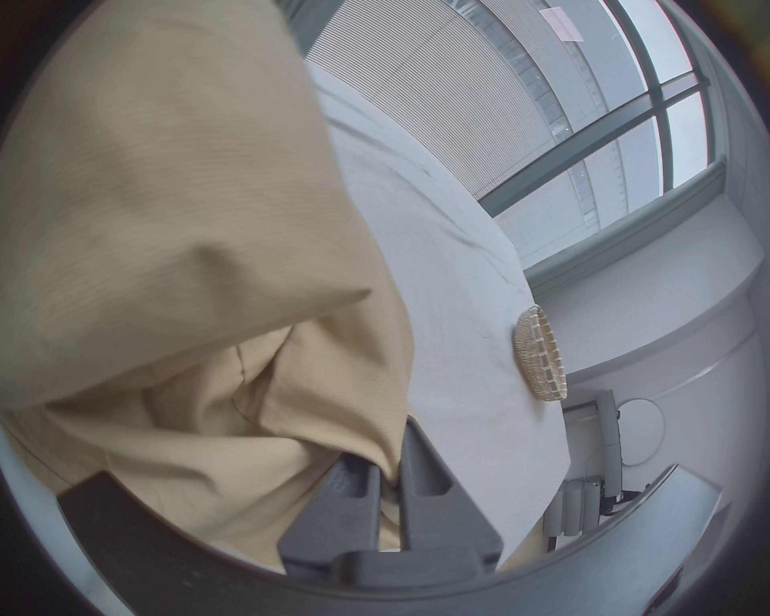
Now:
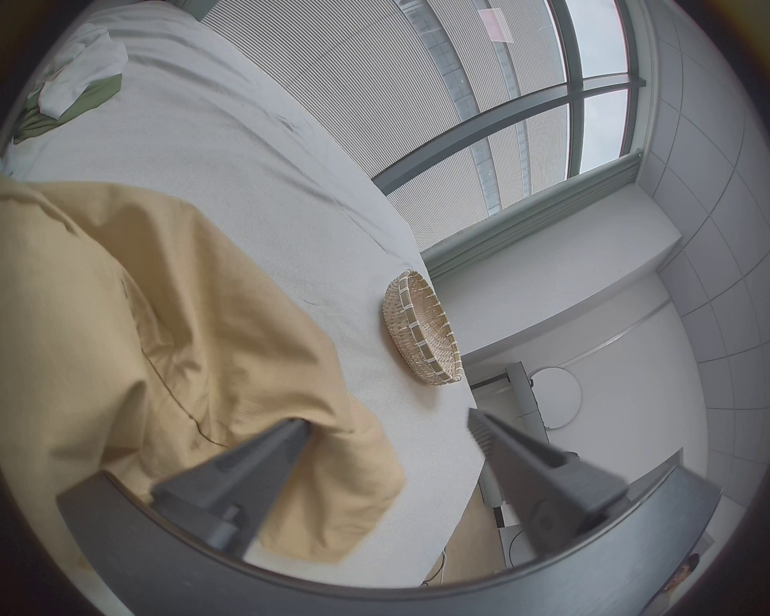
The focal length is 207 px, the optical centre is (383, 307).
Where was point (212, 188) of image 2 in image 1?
[424, 254]
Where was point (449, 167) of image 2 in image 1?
[550, 189]
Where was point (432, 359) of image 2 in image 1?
[552, 380]
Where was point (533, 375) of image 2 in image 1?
[621, 406]
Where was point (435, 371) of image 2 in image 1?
[552, 390]
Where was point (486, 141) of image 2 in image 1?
[583, 162]
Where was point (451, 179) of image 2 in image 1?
[552, 200]
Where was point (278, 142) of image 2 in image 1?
[431, 195]
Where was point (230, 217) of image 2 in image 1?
[440, 277]
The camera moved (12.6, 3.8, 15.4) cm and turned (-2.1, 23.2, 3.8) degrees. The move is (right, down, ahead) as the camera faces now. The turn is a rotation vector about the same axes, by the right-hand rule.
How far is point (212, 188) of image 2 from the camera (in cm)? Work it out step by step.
Match in image 1: (424, 254)
Lens distortion: too large to triangulate
Depth ≈ 17.9 cm
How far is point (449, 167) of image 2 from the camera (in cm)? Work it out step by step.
Match in image 1: (550, 189)
Lens distortion: too large to triangulate
Depth ≈ 111.3 cm
